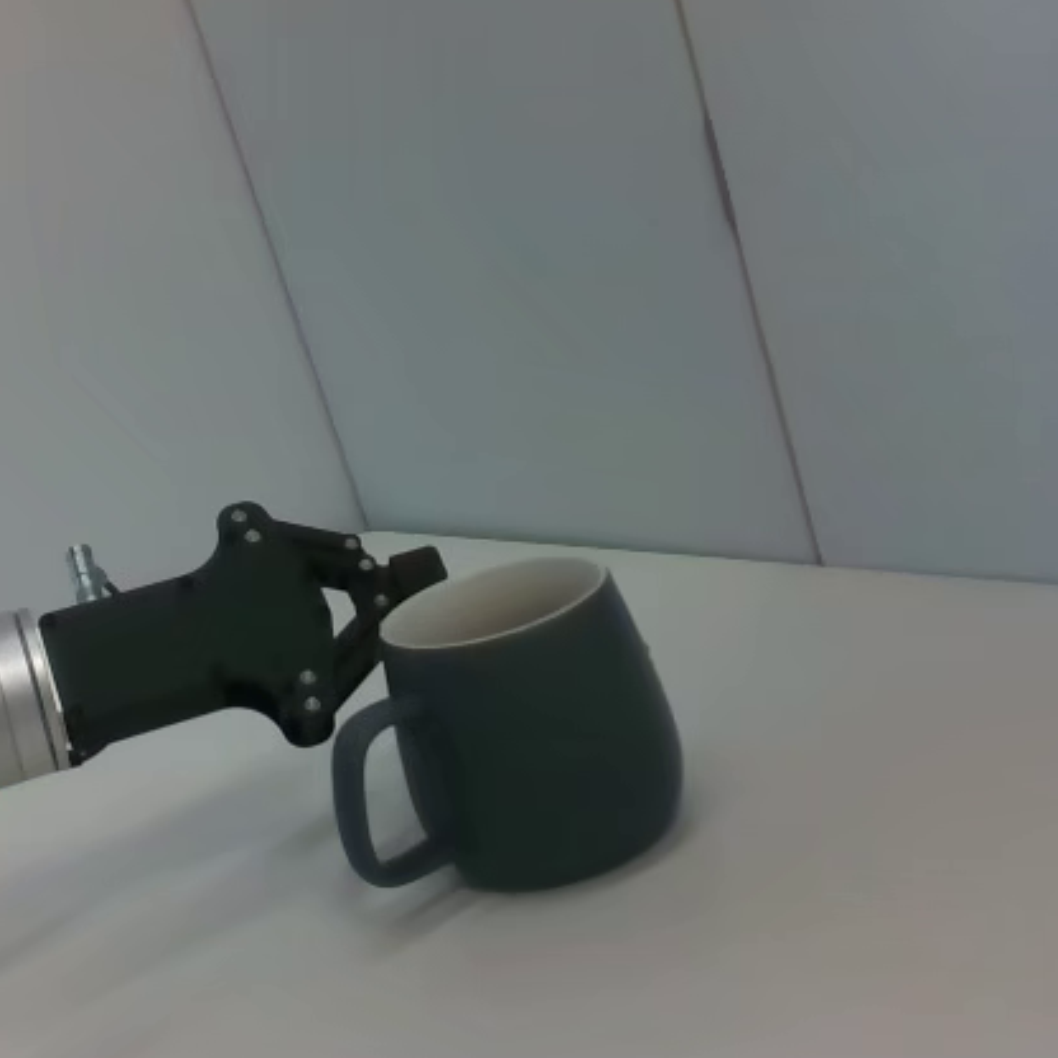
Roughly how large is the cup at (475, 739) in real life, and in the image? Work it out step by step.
Actual span ≈ 10.7 cm
Edge pixels: (333, 775), (661, 693)
Apparent span = √((661 - 333)² + (775 - 693)²) = 338 px
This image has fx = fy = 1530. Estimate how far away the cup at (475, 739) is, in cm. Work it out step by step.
Distance from the camera = focal length × actual span / apparent span = 1530 × 10.7 / 338 = 48.4 cm
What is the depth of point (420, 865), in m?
0.489
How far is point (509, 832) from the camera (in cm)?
47.8
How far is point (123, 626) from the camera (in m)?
0.490
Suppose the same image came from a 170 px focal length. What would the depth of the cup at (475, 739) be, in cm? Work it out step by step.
Distance from the camera = focal length × actual span / apparent span = 170 × 10.7 / 338 = 5.4 cm
